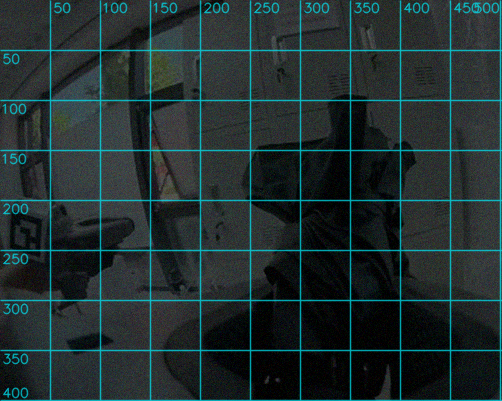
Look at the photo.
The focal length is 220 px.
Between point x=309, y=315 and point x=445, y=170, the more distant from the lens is point x=445, y=170.
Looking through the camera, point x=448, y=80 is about 0.460 m away.
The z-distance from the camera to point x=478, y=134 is 0.419 m.
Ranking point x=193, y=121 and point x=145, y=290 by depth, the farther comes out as point x=145, y=290.
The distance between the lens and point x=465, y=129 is 0.449 m.
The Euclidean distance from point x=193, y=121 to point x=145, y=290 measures 1.894 m.
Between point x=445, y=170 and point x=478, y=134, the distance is 0.178 m.
